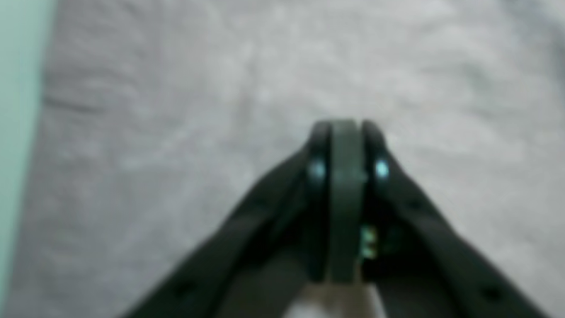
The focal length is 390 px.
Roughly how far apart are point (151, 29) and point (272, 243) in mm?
94

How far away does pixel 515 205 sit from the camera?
12.3cm

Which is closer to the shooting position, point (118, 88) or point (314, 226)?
point (314, 226)

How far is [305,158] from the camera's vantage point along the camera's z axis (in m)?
0.102

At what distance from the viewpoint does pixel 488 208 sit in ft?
0.407

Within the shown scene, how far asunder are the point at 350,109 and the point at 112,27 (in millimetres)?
84

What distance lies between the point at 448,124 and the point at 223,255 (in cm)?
9.3

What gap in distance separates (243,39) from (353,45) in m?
0.038

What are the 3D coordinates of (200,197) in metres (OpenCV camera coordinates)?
(-0.026, 0.013, 0.132)

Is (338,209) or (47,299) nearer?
(338,209)

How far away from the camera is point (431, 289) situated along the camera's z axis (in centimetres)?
6.7

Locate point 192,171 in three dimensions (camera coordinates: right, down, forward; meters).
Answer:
(-0.029, 0.004, 0.134)

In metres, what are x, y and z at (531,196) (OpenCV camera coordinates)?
(0.087, 0.013, 0.123)

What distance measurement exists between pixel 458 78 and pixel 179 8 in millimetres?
99

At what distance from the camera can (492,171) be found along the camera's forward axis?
0.125 metres

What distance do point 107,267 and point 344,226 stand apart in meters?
0.082

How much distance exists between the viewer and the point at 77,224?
13.5 cm

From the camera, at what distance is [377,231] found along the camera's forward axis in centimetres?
9.5

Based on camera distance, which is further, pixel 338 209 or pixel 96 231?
pixel 96 231

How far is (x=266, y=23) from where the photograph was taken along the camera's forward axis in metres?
0.136

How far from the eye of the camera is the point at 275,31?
13.6 cm
